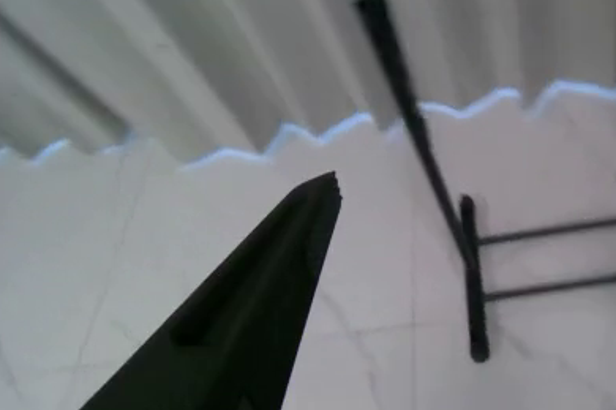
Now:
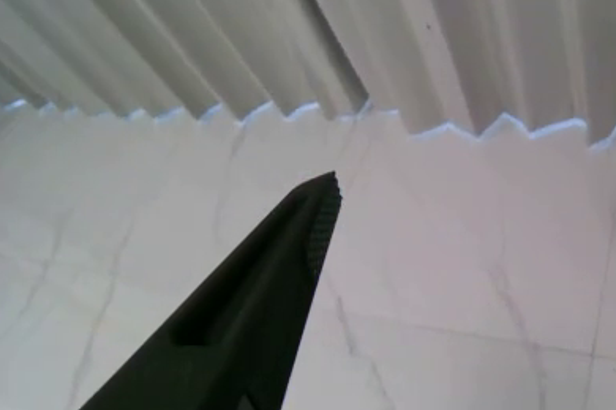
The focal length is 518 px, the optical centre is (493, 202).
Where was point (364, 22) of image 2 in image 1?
[91, 40]
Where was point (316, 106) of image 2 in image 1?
[67, 142]
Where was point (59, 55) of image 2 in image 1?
out of view
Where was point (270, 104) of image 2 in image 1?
[6, 150]
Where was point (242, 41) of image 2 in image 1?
out of view
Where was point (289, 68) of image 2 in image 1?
[17, 105]
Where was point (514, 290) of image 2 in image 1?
[328, 286]
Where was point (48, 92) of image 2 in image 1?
out of view
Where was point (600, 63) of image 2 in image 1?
[365, 46]
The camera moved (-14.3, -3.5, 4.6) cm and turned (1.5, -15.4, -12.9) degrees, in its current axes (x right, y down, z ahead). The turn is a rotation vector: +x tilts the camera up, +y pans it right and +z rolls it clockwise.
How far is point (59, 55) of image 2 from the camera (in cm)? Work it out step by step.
Same point in image 1: out of view, so can't triangulate
Estimated depth ≈ 171.0 cm
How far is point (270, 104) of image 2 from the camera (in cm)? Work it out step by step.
Same point in image 1: (6, 150)
Lens distortion: too large to triangulate
Estimated depth ≈ 173.8 cm
